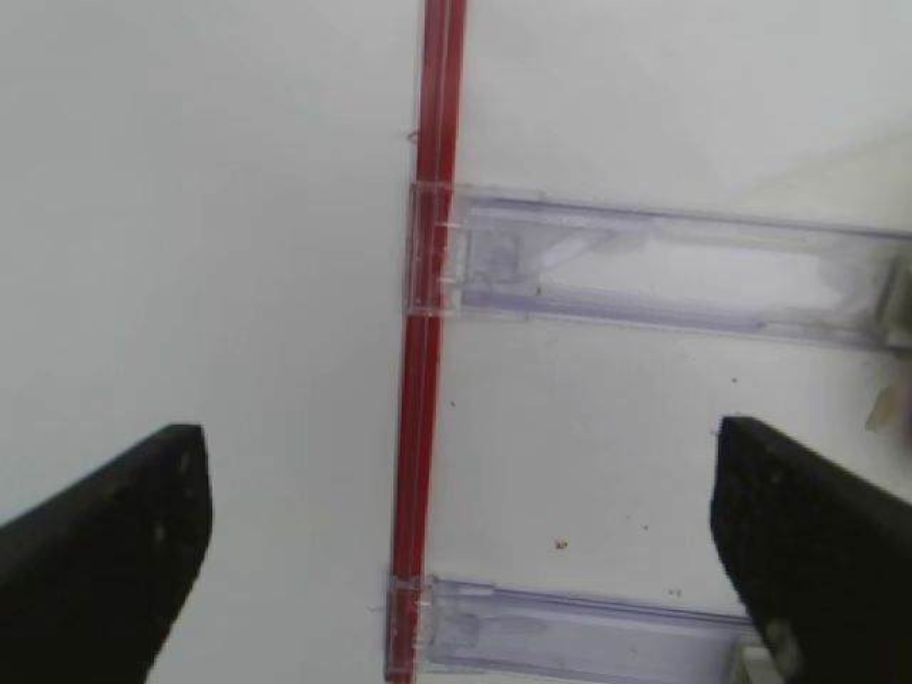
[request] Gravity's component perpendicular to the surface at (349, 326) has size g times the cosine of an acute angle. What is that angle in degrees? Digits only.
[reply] 0
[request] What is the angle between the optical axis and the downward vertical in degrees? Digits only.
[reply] 24
